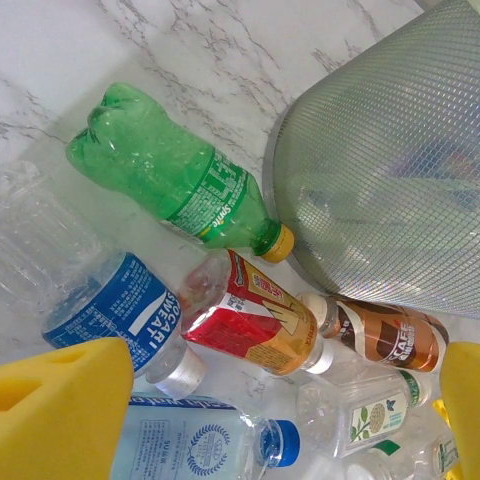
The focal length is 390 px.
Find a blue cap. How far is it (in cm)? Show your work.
Pixel: (280, 437)
Edges: (260, 444), (299, 444)
Size in the image = 299 - 260 = 39 px
Physical size ≈ 3.0 cm
Distance = focal length * physical size / size in the image = 390 * 3.0 / 39 = 30.0 cm
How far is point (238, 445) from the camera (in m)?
0.248
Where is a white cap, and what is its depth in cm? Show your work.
Pixel: (185, 377)
Edges: (160, 390), (201, 361)
Size in the image = sqrt((201 - 160)^2 + (390 - 361)^2) = 50 px
Physical size ≈ 3.0 cm
Distance = focal length * physical size / size in the image = 390 * 3.0 / 50 = 23.4 cm
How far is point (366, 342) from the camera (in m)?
0.345
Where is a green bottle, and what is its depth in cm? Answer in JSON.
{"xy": [131, 150], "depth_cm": 22.1}
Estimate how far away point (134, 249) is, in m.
0.270
